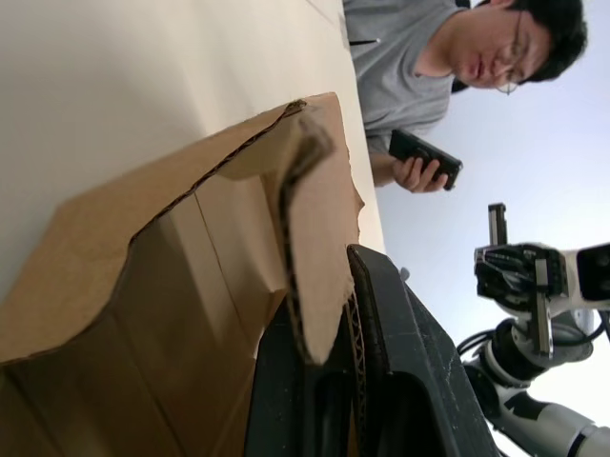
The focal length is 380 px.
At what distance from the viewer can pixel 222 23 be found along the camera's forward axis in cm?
19.8

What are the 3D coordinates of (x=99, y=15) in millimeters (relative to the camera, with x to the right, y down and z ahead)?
(-67, -69, 121)

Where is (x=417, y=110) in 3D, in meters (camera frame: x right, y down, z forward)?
(0.275, -0.284, 0.915)

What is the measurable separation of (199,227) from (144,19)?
0.270ft

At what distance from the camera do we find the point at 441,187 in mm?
761

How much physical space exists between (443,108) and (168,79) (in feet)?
2.958

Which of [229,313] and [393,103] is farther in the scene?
[393,103]

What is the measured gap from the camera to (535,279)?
0.278 m

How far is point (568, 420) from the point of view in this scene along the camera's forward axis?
0.384 metres

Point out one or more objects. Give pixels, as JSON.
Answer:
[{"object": "phone", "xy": [425, 159]}]

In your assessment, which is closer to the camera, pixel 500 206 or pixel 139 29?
pixel 139 29

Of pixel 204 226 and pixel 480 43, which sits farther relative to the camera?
pixel 480 43

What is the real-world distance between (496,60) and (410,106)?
0.673 feet

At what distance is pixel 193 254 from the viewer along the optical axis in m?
0.126

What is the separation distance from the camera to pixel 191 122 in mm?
157

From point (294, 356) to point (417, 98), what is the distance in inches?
37.34

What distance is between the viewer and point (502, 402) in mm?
420

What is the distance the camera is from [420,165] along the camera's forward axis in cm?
76.6
